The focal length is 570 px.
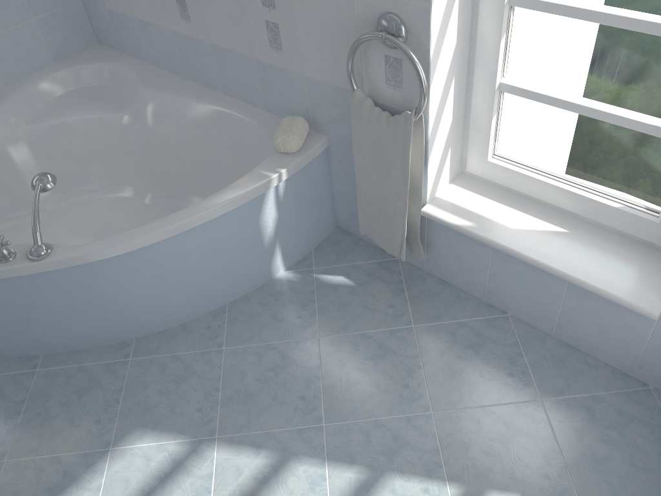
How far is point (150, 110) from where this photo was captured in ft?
8.06

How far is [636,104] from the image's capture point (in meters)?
1.48

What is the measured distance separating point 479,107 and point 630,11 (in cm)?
51

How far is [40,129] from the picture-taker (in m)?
2.55

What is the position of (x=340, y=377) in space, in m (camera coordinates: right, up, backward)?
(0.03, -0.42, -1.87)

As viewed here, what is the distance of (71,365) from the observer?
202cm

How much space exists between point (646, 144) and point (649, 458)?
0.86m

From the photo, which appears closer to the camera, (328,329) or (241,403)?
(241,403)

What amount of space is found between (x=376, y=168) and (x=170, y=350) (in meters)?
0.96

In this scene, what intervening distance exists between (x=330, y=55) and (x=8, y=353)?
1.54m

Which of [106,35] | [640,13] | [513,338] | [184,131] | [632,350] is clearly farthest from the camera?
[106,35]

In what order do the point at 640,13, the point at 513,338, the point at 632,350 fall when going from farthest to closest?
the point at 513,338, the point at 632,350, the point at 640,13

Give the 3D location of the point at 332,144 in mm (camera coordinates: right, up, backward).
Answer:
(8, 378, -2089)

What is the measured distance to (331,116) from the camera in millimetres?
2001

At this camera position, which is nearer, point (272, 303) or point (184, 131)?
point (272, 303)

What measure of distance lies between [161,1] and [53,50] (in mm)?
788

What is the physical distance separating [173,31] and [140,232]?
101cm

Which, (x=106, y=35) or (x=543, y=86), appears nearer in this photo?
(x=543, y=86)

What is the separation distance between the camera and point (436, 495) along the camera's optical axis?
5.16 feet

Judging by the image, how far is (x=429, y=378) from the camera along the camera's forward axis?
1.84 m

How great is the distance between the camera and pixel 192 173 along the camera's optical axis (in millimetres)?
2507

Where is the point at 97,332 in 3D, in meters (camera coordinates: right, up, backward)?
(-0.82, -0.30, -2.01)

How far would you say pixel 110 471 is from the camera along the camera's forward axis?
1.72 meters
